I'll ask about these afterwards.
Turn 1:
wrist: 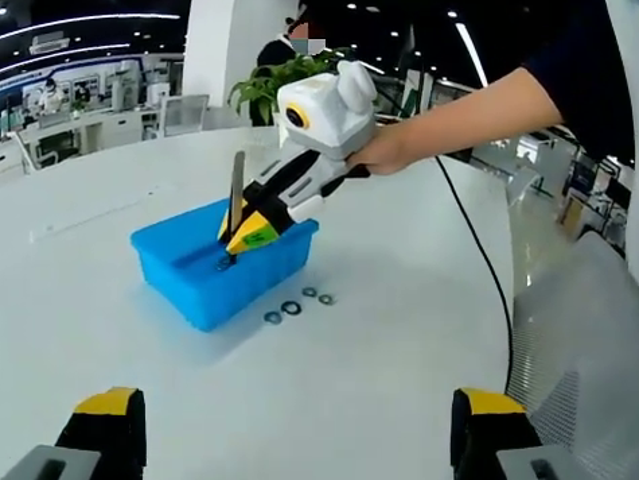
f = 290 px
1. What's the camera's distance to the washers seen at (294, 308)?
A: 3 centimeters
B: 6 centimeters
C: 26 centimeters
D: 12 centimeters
C
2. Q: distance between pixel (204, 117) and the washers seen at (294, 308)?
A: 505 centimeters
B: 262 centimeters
B
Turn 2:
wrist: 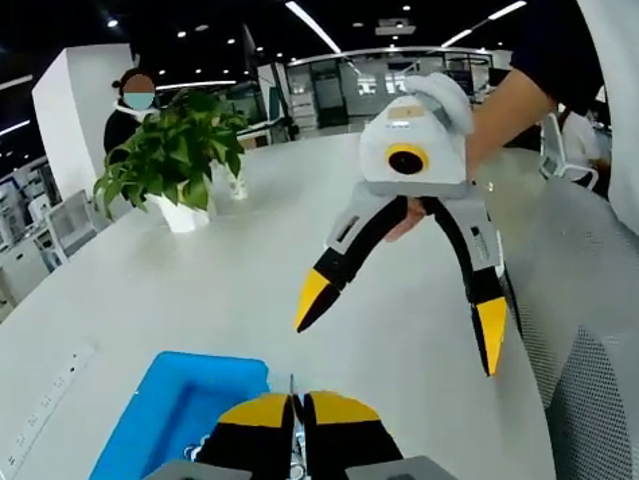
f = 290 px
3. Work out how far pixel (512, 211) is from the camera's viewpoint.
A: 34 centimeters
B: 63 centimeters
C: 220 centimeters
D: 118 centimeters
C
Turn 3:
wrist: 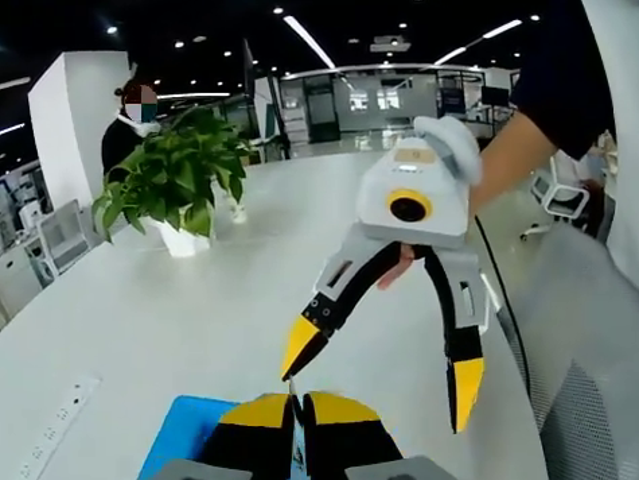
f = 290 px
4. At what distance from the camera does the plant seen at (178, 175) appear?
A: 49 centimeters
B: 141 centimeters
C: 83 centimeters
A
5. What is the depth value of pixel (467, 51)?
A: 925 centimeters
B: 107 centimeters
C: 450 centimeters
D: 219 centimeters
C
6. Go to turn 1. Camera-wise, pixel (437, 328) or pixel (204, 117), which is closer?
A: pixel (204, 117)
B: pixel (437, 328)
B
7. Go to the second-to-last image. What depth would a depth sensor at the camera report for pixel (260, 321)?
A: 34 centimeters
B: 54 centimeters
A
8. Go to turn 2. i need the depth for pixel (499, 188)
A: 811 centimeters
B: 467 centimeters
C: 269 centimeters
C
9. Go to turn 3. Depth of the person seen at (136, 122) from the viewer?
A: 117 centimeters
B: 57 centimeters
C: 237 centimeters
A
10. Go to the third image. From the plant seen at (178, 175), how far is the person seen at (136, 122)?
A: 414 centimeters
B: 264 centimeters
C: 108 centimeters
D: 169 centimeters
C
